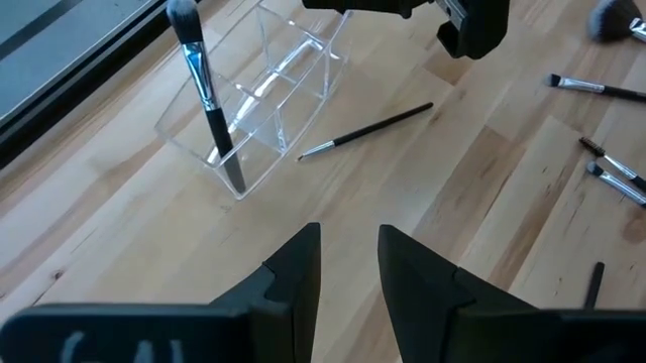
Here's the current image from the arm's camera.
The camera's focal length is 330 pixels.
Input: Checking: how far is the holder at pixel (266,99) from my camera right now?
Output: 12.3 inches
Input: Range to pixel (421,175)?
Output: 11.4 inches
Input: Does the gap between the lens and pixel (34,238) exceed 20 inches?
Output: nope
